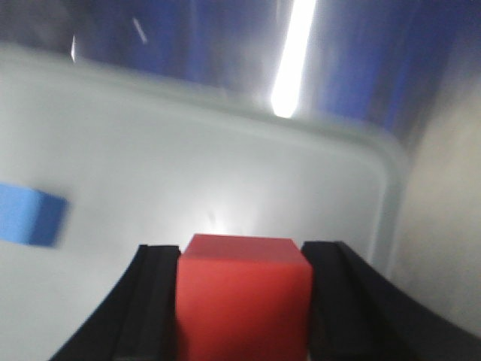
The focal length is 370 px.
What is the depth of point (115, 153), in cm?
27.4
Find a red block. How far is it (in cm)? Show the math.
Position in the image: (243, 298)
Edge pixels: (176, 297), (310, 297)
Apparent size = 310 - 176 = 134 px
Physical size ≈ 3.3 cm
Depth = focal length · physical size / apparent size = 370 · 3.3 / 134 = 9.1 cm
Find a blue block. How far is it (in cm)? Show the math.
Position in the image: (32, 213)
Edge pixels: (25, 244), (34, 190)
Apparent size = √((34 - 25)² + (244 - 190)²) = 55 px
Physical size ≈ 3.3 cm
Depth = focal length · physical size / apparent size = 370 · 3.3 / 55 = 22.2 cm
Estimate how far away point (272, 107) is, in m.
0.26
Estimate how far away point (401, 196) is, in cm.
23.0
